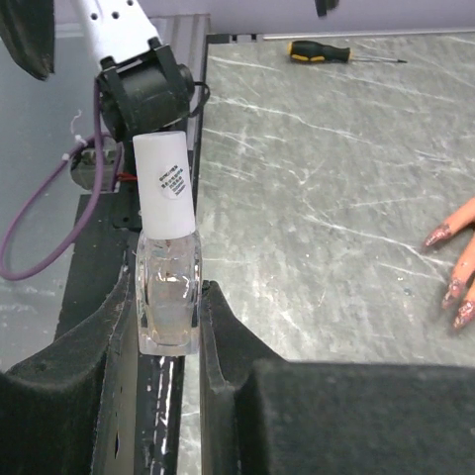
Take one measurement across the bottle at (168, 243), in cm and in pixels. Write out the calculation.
True size ≈ 1.9 cm
Edges: (138, 244), (200, 243)
Size in pixels = √((200 - 138)² + (244 - 243)²) = 62 px
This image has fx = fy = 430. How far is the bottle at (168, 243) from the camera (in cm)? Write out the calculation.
Distance from the camera = focal length × true size / size in pixels = 430 × 1.9 / 62 = 13.2 cm
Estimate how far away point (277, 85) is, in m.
0.574
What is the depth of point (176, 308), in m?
0.114
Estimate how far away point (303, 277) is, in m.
0.426
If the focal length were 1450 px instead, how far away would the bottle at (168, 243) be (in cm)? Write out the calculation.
Distance from the camera = focal length × true size / size in pixels = 1450 × 1.9 / 62 = 44.4 cm
